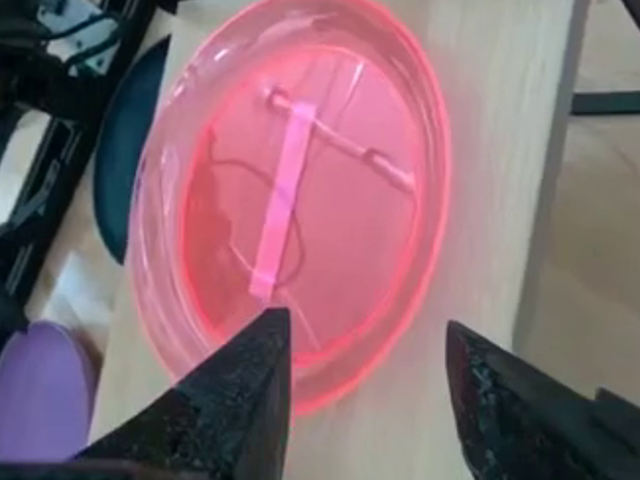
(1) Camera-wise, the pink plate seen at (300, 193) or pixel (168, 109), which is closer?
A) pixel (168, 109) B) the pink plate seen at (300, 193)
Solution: B
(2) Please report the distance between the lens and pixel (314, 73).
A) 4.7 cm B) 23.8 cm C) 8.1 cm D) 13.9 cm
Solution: B
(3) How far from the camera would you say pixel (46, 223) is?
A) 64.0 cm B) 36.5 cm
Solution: A
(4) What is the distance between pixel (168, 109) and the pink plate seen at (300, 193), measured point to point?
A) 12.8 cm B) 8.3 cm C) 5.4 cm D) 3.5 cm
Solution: B
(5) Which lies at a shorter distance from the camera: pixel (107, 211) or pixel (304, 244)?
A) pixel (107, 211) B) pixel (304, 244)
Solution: B
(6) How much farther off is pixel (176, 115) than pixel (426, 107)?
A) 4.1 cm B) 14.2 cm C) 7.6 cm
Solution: C
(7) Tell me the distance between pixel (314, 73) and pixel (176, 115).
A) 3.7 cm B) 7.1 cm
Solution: B
